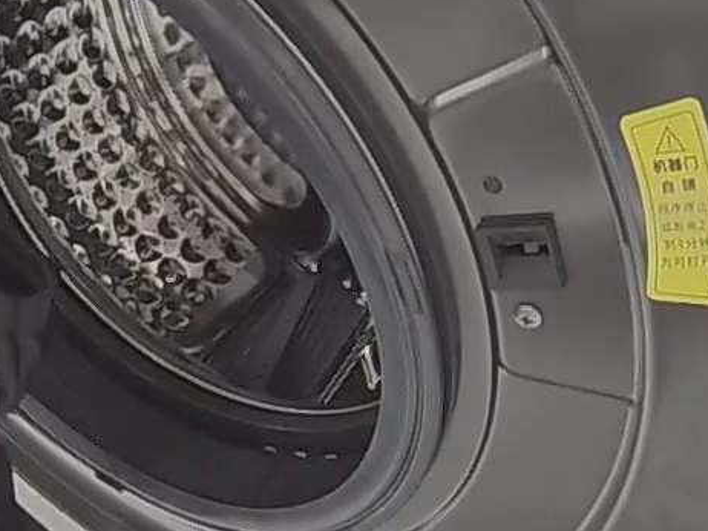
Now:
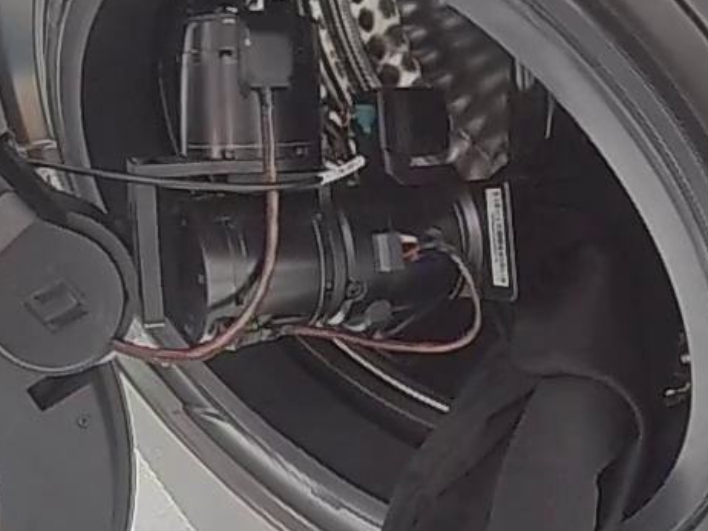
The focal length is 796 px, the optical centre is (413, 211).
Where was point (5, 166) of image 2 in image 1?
moved
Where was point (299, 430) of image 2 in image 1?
[82, 416]
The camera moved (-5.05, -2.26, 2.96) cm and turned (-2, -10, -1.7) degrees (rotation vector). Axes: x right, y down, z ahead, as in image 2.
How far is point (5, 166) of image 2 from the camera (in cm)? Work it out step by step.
Same point in image 1: it moved, so can't triangulate
Estimated depth ≈ 25.6 cm
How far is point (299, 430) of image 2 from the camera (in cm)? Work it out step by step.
Same point in image 1: (82, 416)
Lens distortion: too large to triangulate
Estimated depth ≈ 41.6 cm
